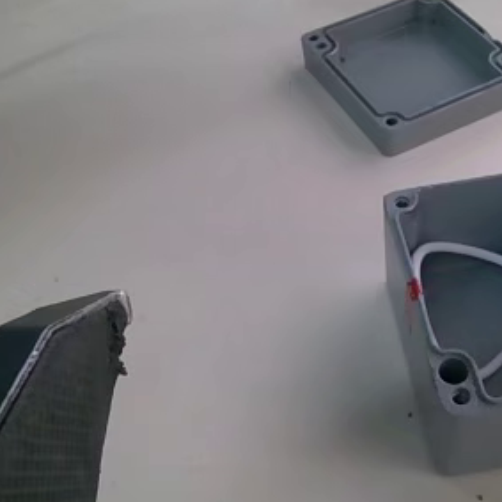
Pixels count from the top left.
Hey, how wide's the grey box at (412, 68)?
Measured across, the grey box at (412, 68) comes to 2.9 inches.
